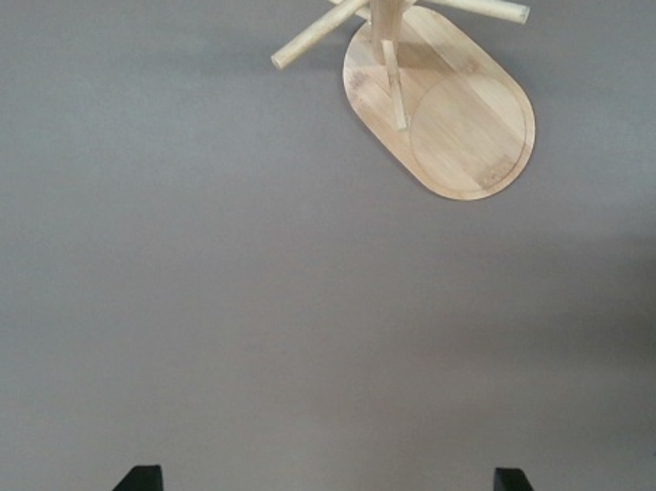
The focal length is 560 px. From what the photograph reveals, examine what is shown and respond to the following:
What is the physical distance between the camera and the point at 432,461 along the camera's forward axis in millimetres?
634

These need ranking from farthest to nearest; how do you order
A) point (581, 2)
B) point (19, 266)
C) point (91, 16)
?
1. point (19, 266)
2. point (91, 16)
3. point (581, 2)

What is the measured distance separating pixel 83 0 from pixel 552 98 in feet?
1.60

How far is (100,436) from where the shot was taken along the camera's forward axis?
661mm

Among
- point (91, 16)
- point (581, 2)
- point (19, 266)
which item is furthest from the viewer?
point (19, 266)

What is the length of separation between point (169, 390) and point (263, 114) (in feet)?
1.08

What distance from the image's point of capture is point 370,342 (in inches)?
24.47

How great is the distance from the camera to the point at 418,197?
23.53 inches

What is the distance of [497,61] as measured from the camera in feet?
1.88

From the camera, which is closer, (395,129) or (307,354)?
(395,129)

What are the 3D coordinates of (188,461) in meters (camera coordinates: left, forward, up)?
(0.165, 0.657, -0.257)

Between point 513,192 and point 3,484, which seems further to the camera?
point 3,484

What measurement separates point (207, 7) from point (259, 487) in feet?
1.75

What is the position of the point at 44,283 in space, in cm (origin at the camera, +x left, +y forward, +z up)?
(31.6, 64.2, -4.4)

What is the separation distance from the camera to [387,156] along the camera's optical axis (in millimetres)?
595

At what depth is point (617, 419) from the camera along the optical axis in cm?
61.0

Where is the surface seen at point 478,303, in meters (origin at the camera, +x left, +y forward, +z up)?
(-0.167, 0.606, -0.065)

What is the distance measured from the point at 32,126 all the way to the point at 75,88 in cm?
6.3

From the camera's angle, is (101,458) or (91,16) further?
(101,458)

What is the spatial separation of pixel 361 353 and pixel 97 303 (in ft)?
0.99

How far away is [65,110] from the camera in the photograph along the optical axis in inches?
24.25

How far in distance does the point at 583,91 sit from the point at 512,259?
0.19 metres

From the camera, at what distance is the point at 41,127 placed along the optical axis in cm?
62.0
